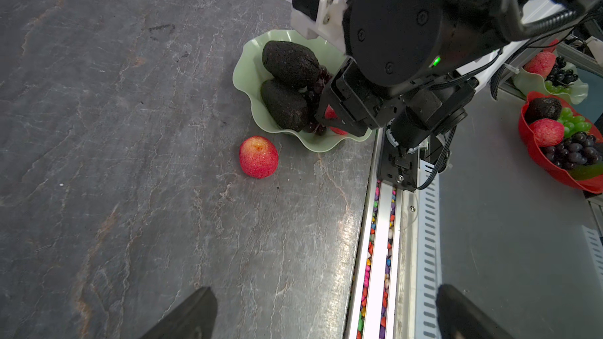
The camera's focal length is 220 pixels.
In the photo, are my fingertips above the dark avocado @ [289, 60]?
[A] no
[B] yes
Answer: A
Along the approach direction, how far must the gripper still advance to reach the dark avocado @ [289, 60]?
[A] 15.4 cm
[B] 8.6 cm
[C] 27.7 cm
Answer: C
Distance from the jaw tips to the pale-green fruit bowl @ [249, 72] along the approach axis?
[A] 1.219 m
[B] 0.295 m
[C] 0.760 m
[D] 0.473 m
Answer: B
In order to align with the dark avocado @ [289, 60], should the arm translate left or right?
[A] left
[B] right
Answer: A
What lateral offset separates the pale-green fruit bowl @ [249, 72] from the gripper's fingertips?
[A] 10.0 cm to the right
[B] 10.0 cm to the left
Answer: B
